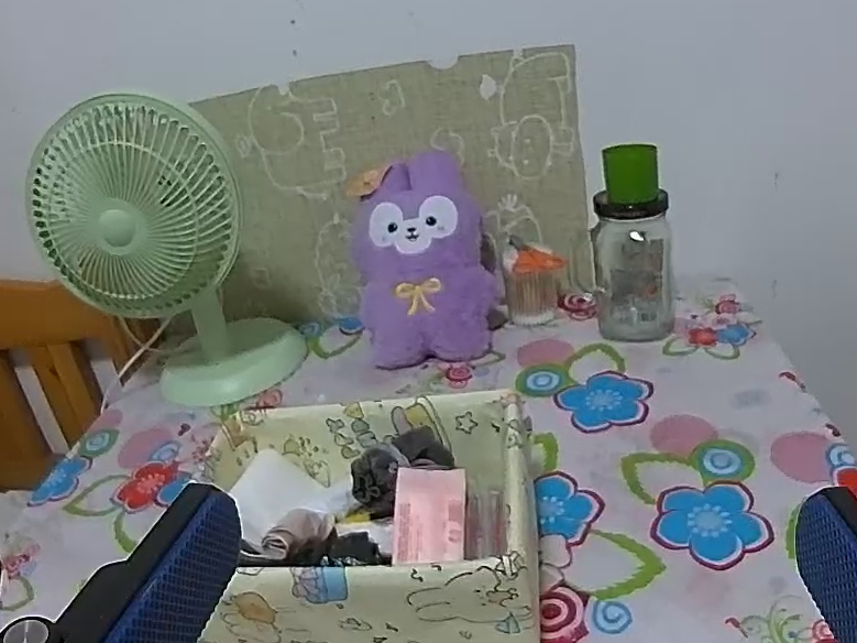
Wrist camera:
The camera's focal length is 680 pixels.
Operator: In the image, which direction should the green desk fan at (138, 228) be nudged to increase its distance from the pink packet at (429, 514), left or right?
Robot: Left.
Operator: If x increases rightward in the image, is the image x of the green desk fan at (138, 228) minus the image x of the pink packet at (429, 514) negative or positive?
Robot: Negative.
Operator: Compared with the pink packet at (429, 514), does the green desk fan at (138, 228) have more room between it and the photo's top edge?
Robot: No.
